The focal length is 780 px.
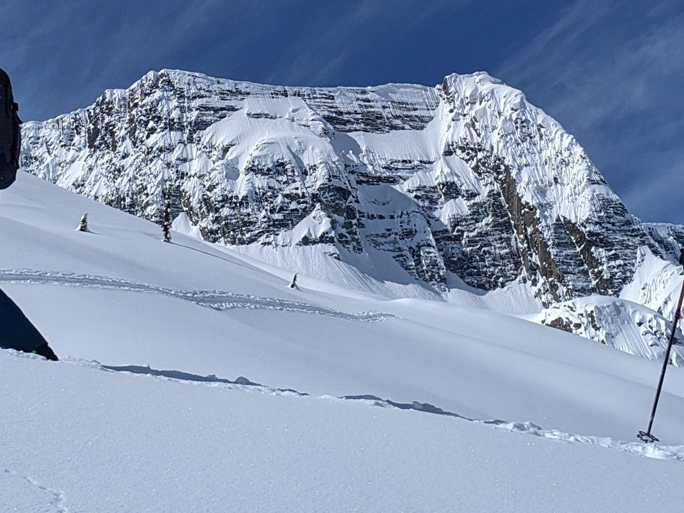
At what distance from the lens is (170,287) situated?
15.2 m

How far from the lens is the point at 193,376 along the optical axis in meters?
5.33

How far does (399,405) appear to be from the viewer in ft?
17.2

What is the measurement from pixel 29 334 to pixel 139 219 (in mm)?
42064

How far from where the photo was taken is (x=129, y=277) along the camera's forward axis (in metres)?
14.6

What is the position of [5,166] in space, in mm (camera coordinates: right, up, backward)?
(-2494, 670, -5813)

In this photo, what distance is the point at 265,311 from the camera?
13578mm

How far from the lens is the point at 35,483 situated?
234 centimetres

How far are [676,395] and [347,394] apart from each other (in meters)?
11.8

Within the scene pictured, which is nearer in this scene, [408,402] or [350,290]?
[408,402]

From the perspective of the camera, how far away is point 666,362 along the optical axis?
5922mm

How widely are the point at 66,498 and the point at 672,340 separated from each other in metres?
5.29

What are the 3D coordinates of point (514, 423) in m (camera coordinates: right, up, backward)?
(0.96, -0.93, -4.35)

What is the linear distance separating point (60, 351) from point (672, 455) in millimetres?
5431

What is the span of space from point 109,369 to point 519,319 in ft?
75.3

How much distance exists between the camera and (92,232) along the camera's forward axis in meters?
28.1

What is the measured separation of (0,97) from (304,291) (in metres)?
21.8

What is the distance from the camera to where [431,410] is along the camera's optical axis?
18.0 ft

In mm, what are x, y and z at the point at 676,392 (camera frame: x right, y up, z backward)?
(8077, -3291, -18724)
